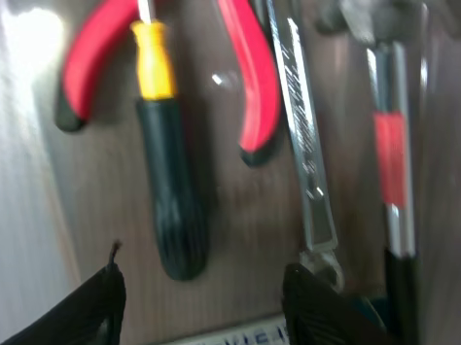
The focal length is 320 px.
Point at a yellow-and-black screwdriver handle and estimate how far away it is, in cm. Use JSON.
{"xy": [178, 209], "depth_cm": 12.1}
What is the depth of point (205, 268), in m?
0.150
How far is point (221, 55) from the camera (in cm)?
12.5
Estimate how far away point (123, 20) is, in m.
0.106
